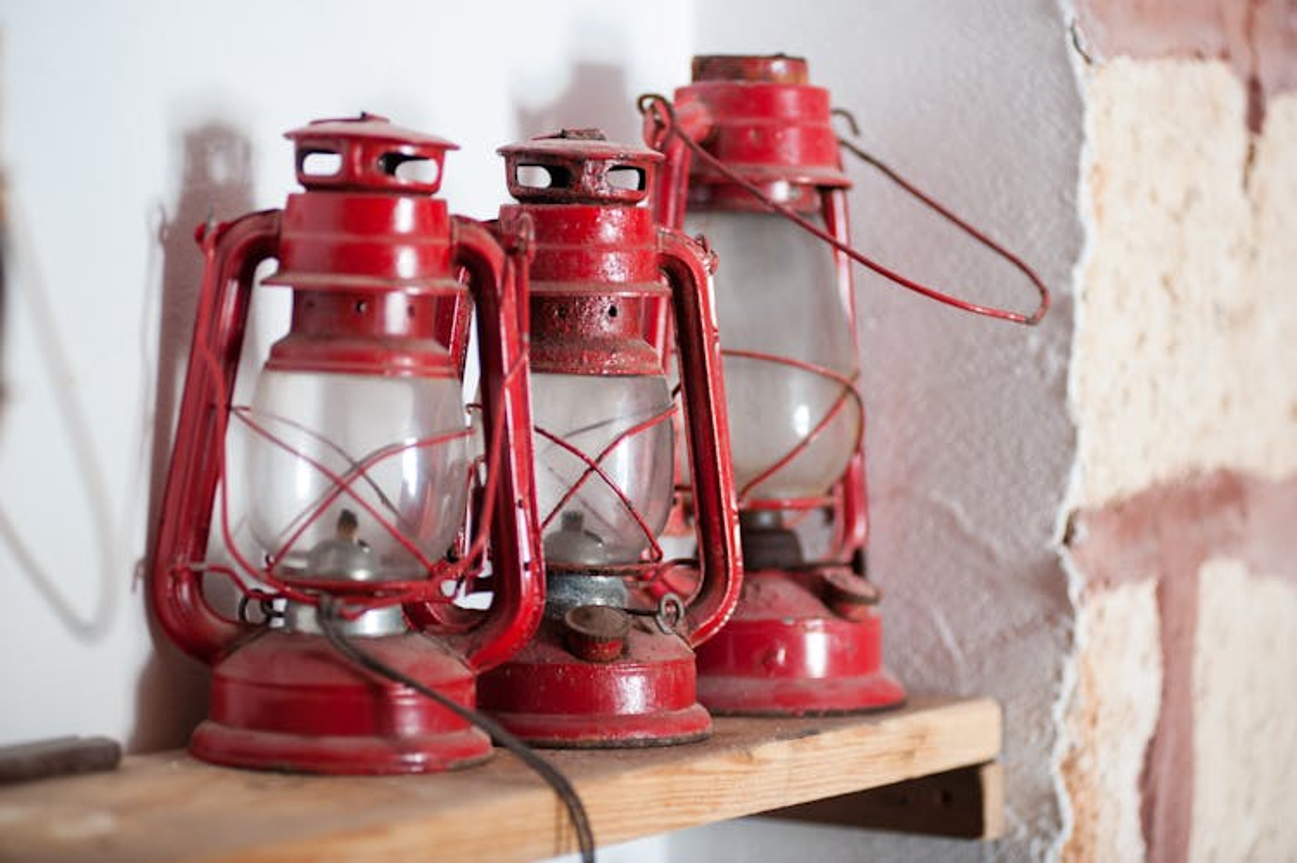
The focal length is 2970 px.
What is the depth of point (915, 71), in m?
1.39
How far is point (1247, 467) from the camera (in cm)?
147.3
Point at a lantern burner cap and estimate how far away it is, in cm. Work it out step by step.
Position in the image: (578, 168)
Edges: (505, 166), (652, 170)
Span in the image = sqrt((652 - 505)^2 + (170 - 166)^2) = 147 px
Real span: about 5.8 cm
Depth = focal length * real span / span in the image = 2970 * 5.8 / 147 = 117.2 cm
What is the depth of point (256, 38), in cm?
117.5
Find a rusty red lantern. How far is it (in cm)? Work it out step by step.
Position in the image: (353, 467)
Edges: (332, 768), (374, 120)
Span in the image = sqrt((374 - 332)^2 + (768 - 120)^2) = 649 px
Real span: about 23.7 cm
Depth = focal length * real span / span in the image = 2970 * 23.7 / 649 = 108.5 cm
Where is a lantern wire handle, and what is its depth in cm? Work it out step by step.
Position in the image: (785, 211)
Edges: (637, 104), (1048, 308)
Span in the image = sqrt((1048 - 637)^2 + (308 - 104)^2) = 459 px
Real span: about 20.0 cm
Depth = focal length * real span / span in the image = 2970 * 20.0 / 459 = 129.4 cm
